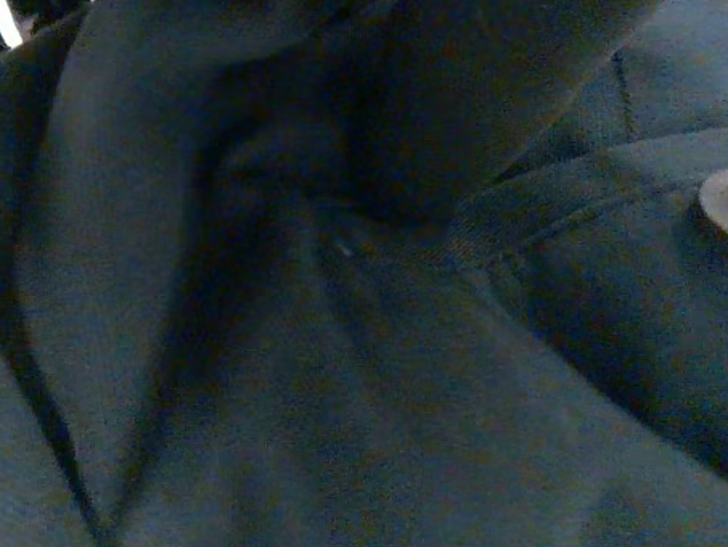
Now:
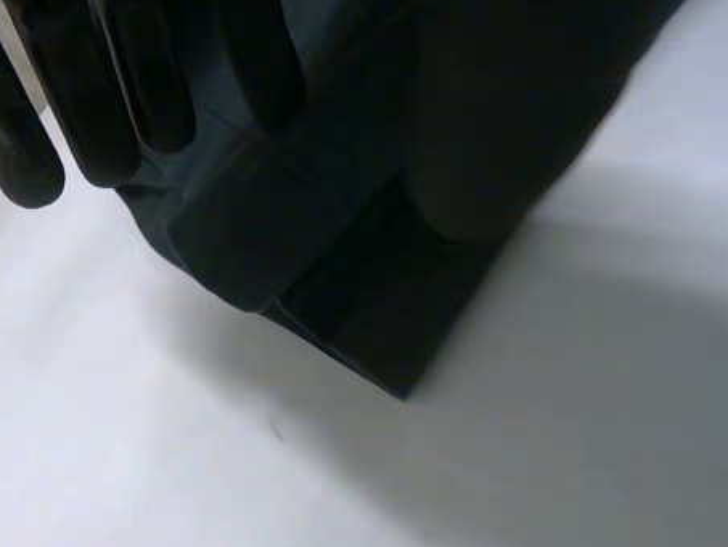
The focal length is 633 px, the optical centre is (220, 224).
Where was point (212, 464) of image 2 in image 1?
out of view
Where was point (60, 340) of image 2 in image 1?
out of view
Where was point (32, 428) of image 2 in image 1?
out of view
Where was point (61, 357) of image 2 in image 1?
out of view
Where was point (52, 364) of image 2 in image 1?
out of view
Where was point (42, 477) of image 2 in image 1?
out of view
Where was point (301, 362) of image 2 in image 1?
out of view
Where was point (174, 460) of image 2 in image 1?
out of view
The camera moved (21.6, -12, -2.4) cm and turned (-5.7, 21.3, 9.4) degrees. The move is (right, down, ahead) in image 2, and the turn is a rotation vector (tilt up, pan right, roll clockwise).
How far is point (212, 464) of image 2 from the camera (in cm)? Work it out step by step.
Match in image 1: out of view, so can't triangulate
Depth by eye: about 17.0 cm
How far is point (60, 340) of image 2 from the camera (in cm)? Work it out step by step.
Match in image 1: out of view, so can't triangulate
Depth by eye: about 28.2 cm
